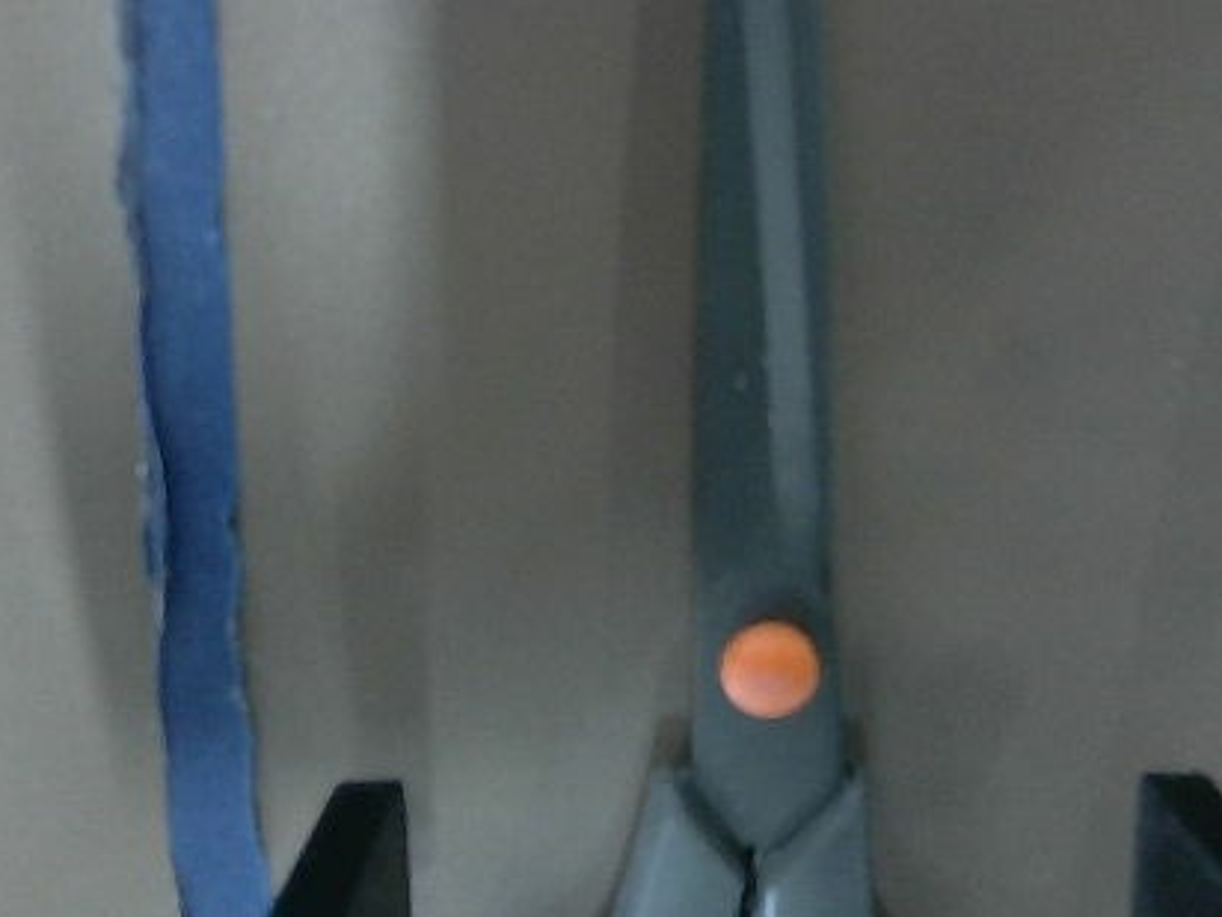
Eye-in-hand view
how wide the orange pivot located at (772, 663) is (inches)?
approximately 0.4 inches
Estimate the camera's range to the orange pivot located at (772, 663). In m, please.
approximately 0.141 metres
